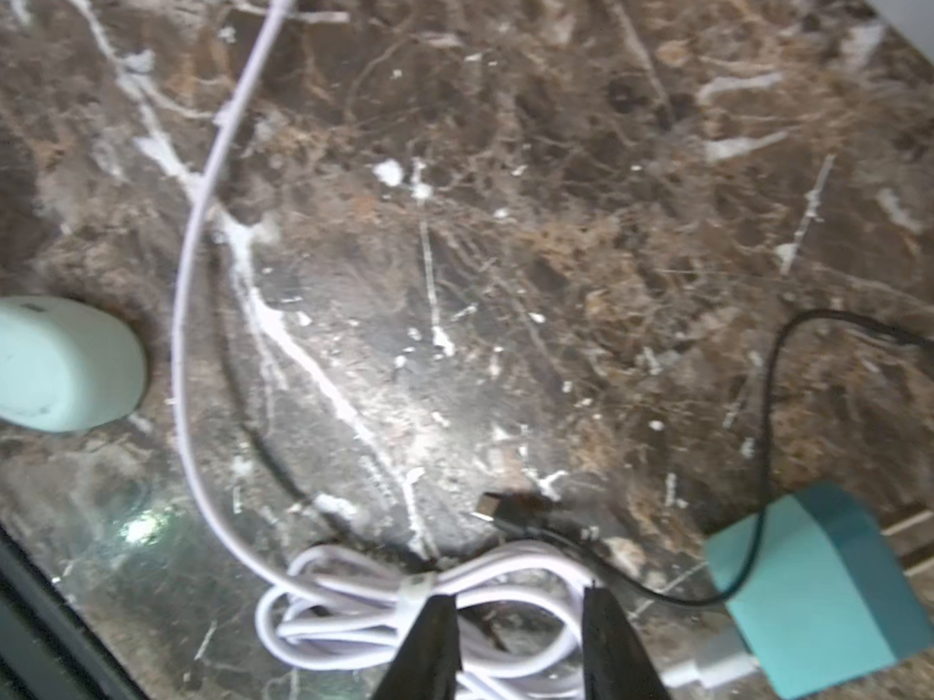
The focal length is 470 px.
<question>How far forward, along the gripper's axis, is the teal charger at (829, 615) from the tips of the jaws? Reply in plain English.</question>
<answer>The teal charger at (829, 615) is 0.8 inches ahead.</answer>
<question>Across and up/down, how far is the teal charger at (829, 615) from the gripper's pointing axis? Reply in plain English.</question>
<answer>Go 3.3 inches to the right and 1.1 inches down.</answer>
